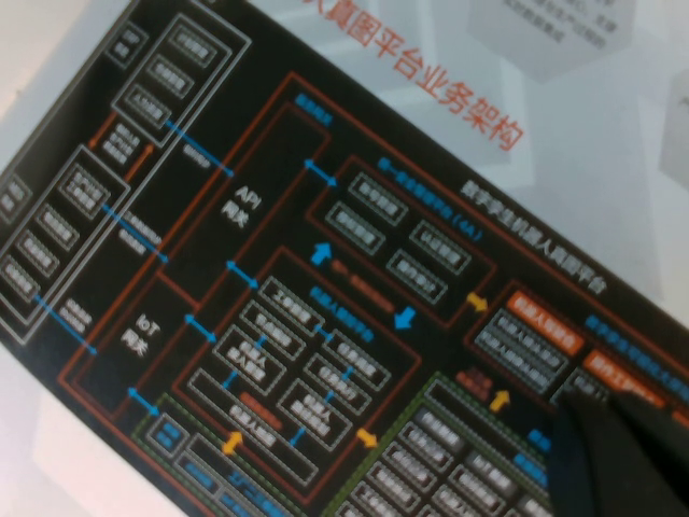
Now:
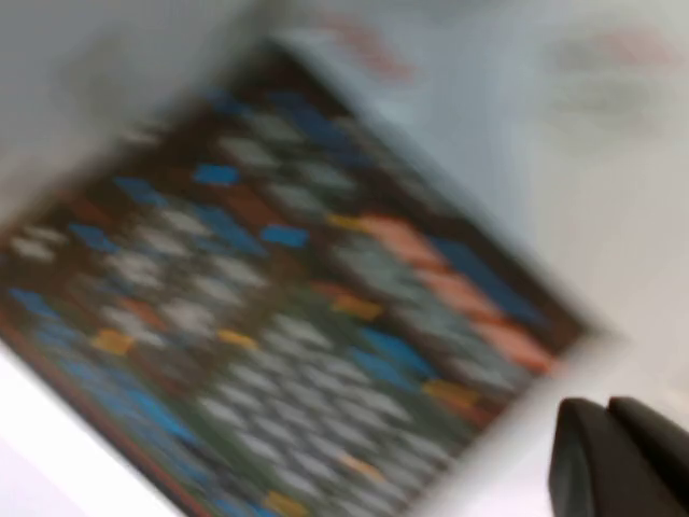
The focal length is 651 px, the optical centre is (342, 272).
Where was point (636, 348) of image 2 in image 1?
out of view
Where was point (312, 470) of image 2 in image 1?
out of view
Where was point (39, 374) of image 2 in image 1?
[171, 491]
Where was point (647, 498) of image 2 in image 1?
on the gripper
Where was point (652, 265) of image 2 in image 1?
out of view
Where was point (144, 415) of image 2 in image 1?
out of view
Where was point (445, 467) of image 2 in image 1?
out of view
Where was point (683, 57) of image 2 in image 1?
out of view
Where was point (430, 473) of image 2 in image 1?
out of view
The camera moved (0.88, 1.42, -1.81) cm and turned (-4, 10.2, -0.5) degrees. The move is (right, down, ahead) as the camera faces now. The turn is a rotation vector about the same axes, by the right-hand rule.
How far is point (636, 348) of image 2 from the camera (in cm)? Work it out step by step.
In image 1: out of view, so can't triangulate
Depth by eye ~ 15.7 cm
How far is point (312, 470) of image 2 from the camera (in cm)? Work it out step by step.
In image 1: out of view, so can't triangulate
Depth by eye ~ 16.0 cm
